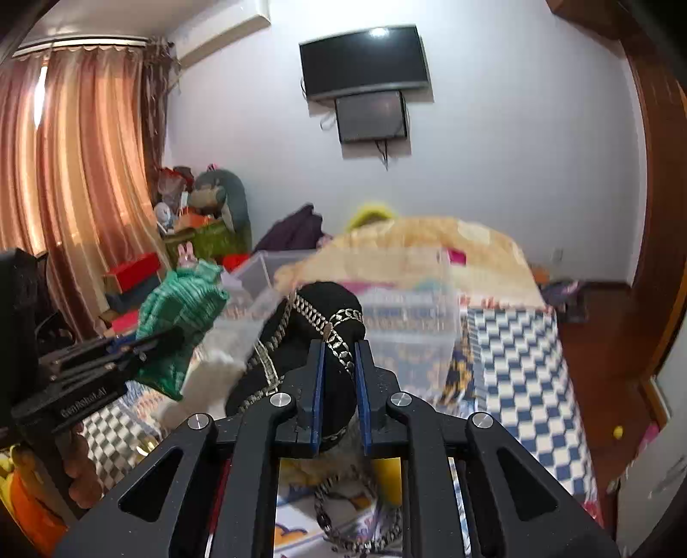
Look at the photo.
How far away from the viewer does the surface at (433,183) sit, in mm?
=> Roughly 1416 millimetres from the viewpoint.
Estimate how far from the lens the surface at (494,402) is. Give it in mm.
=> 181 millimetres or so.
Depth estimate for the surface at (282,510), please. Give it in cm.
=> Somewhere near 13.1 centimetres.
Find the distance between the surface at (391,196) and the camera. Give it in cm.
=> That's 152.5 centimetres.
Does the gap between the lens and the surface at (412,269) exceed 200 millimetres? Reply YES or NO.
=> YES
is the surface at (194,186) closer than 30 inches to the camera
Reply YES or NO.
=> NO
